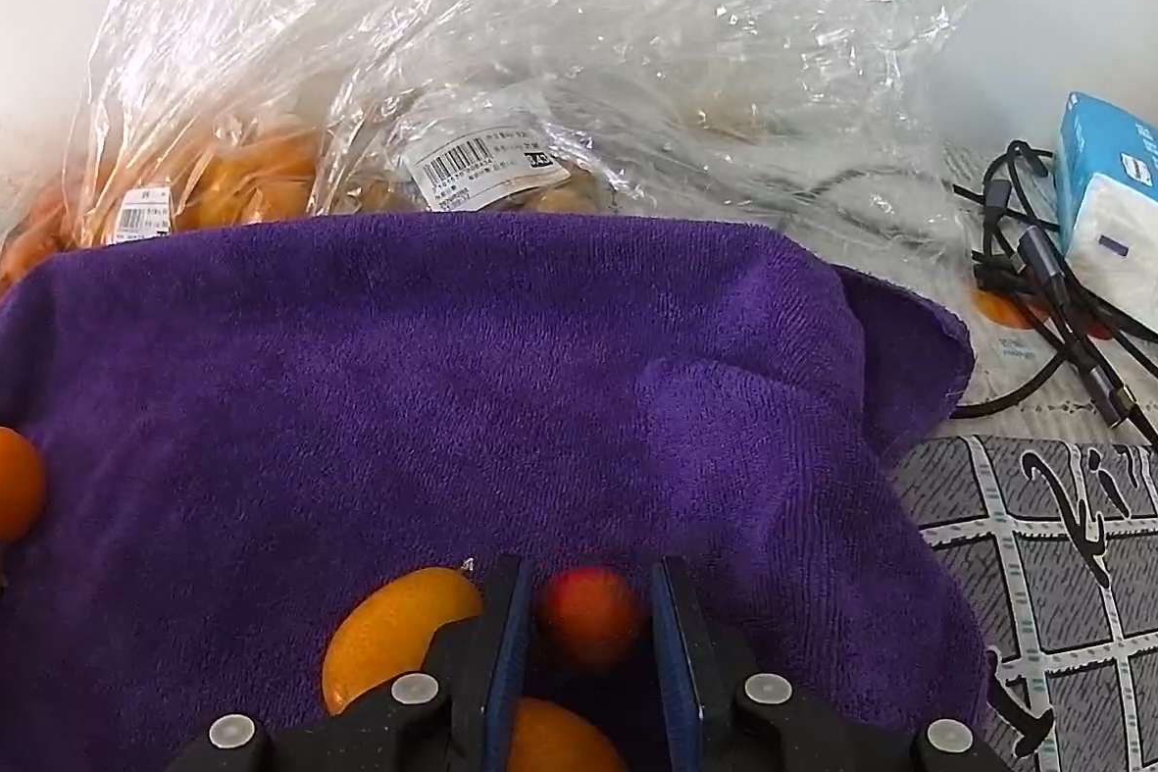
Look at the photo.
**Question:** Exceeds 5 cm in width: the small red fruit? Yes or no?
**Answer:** No.

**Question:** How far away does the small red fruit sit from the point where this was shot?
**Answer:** ~11.3 cm.

